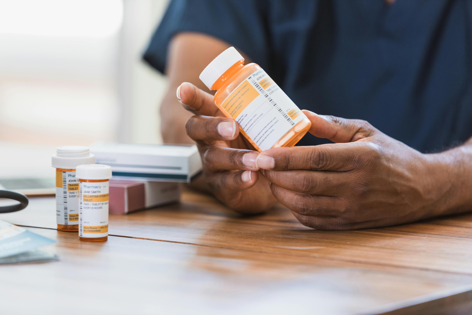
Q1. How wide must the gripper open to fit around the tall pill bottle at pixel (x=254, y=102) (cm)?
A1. 4.2 centimeters

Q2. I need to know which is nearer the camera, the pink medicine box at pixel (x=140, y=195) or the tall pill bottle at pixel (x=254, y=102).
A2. the tall pill bottle

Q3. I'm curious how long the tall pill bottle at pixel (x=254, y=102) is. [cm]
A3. 9.2 centimeters

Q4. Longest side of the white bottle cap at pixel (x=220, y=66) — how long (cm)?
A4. 3.8 centimeters

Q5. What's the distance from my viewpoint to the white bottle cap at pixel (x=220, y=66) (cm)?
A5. 50.6 centimeters

